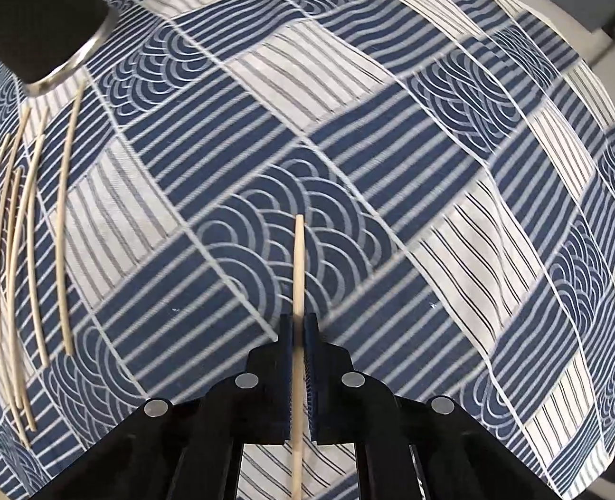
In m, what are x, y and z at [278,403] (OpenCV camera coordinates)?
(-0.008, 0.042, 0.072)

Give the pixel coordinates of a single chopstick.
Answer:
(300, 259)

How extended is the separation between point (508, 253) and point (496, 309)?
0.106 ft

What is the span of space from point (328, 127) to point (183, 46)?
12.0cm

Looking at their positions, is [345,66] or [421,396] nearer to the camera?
[421,396]

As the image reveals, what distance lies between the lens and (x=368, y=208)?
13.6 cm

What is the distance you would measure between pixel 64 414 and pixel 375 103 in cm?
26.4

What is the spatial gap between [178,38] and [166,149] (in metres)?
0.10

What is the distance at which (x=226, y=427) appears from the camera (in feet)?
0.18

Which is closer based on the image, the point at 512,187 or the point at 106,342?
the point at 106,342

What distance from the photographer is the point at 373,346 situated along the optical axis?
0.417ft

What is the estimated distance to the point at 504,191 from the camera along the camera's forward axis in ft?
0.46

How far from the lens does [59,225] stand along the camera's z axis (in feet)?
0.42

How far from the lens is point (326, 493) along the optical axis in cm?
11.4

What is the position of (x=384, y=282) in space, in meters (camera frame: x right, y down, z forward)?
(0.036, 0.015, 0.131)

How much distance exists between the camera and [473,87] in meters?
0.15

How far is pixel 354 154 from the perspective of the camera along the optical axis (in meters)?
0.14

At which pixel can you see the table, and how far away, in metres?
[388,78], 0.148 metres
